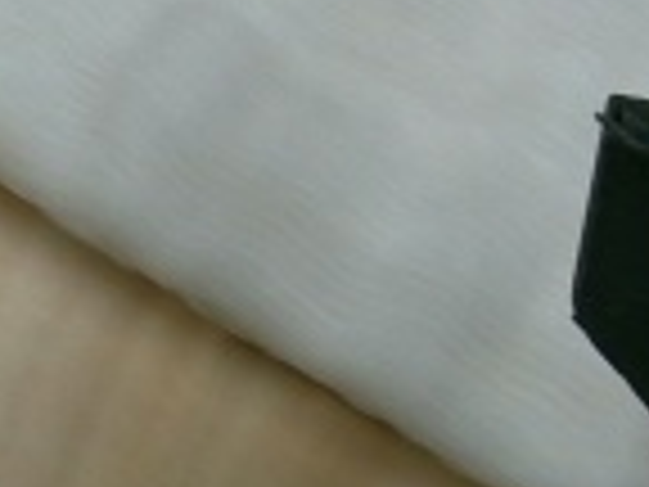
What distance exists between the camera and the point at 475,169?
158 mm

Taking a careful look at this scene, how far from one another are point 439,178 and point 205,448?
55 mm

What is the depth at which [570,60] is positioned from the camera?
172 millimetres

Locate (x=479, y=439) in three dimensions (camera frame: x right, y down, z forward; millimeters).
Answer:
(21, 27, 145)

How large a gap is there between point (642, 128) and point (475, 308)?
5.4 centimetres

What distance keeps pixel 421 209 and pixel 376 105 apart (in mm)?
19

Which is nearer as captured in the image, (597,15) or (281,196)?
(281,196)

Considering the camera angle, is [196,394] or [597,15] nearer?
[196,394]

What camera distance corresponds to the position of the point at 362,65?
163 mm

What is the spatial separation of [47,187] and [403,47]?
6.4 cm

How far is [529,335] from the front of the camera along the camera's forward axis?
0.144 metres

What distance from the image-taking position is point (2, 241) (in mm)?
156

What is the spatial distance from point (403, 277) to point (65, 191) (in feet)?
0.172

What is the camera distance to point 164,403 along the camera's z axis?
14.7cm

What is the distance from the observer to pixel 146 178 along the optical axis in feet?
0.475

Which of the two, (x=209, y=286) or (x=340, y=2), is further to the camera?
(x=340, y=2)

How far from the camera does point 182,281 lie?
0.148 metres

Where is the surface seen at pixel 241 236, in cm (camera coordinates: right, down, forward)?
(-1.3, -0.1, 14.7)

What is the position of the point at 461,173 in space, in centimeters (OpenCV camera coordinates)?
(2.1, -1.1, 15.8)

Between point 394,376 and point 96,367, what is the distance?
4.4 cm

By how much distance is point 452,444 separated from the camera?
145 mm
